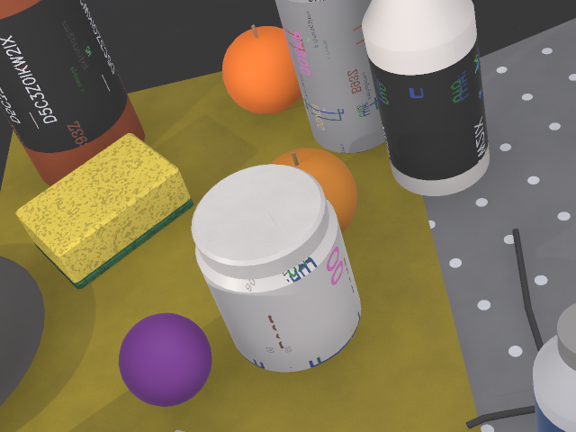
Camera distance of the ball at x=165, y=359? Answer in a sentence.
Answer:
Its depth is about 51.8 centimetres.
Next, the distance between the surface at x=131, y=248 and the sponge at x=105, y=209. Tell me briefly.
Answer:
Approximately 3.6 centimetres.
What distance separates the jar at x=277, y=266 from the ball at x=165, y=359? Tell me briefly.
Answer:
Looks like 8.9 centimetres.
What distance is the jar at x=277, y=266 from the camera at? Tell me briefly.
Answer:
48.4 centimetres.
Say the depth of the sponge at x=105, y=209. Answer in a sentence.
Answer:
It's roughly 63.0 centimetres from the lens.
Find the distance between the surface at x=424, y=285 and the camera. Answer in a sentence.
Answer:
It's 57.3 centimetres away.
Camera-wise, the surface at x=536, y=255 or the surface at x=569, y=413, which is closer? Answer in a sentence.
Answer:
The surface at x=569, y=413 is nearer.
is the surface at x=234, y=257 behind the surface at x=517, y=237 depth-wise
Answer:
No
